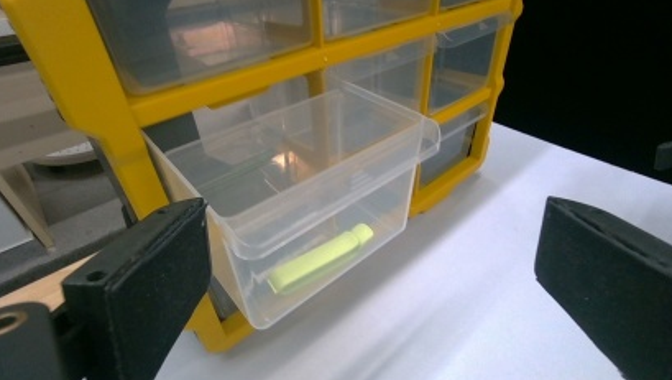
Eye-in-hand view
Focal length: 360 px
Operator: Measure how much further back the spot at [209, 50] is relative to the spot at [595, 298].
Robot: 0.110 m
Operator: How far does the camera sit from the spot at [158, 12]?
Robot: 0.163 m
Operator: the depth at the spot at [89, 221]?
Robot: 1.376 m
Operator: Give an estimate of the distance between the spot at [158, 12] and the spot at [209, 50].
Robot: 0.029 m
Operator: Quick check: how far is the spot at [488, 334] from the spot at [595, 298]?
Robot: 0.255 m
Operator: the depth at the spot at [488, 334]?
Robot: 0.299 m
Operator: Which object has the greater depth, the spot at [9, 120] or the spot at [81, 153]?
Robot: the spot at [81, 153]
